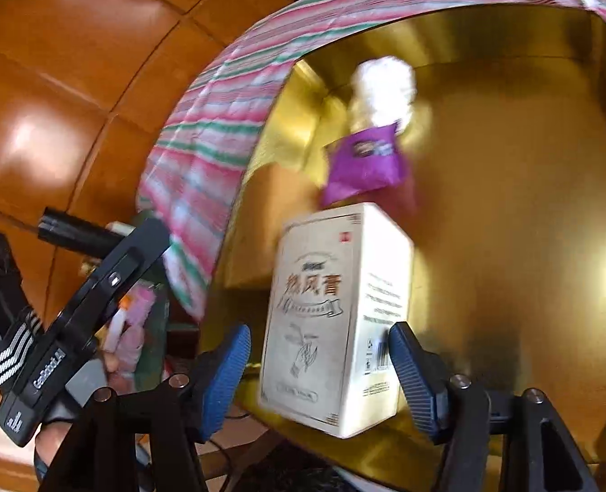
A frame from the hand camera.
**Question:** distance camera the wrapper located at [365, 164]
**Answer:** Around 158 mm

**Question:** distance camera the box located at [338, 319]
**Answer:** Around 105 mm

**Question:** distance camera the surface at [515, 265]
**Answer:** Around 114 mm

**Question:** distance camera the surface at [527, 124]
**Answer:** Around 122 mm

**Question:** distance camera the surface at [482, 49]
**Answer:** Around 143 mm

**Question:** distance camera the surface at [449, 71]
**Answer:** Around 169 mm

